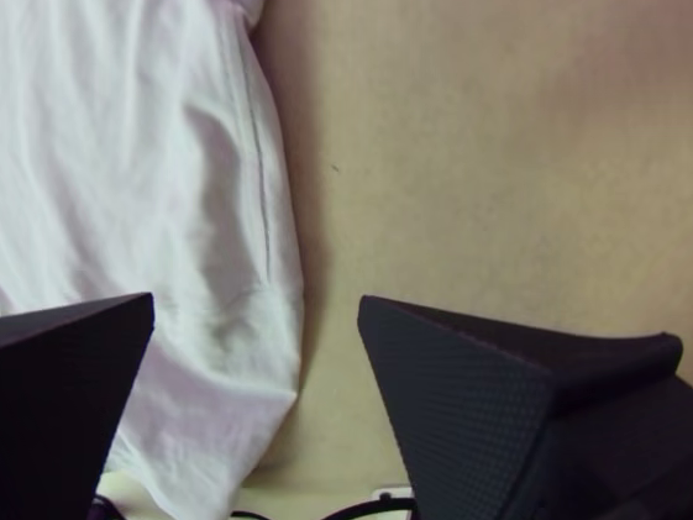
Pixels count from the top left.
| the spot at (x=332, y=187) camera depth | 7 inches |
| which nearer the spot at (x=452, y=326) or the spot at (x=219, y=173) | The spot at (x=452, y=326) |
| the spot at (x=116, y=45) distance to camera | 6 inches |
| the spot at (x=0, y=278) depth value | 10 inches |
